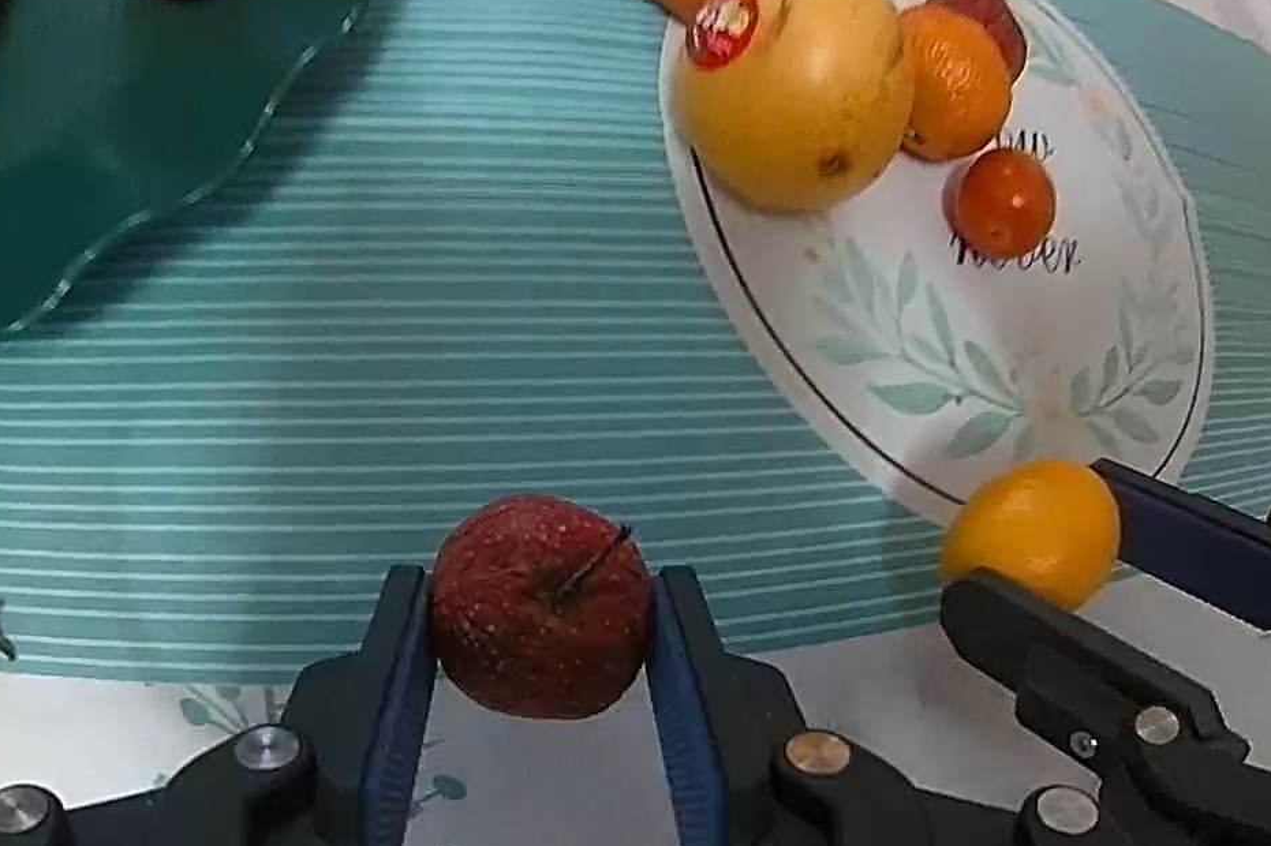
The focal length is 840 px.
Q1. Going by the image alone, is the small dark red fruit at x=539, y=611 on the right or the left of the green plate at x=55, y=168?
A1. Right.

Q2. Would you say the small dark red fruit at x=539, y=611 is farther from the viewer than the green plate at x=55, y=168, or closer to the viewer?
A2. Closer.

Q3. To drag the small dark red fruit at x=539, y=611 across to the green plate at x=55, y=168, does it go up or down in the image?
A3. Up.

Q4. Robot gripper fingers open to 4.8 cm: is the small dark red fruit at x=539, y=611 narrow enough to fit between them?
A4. Yes.

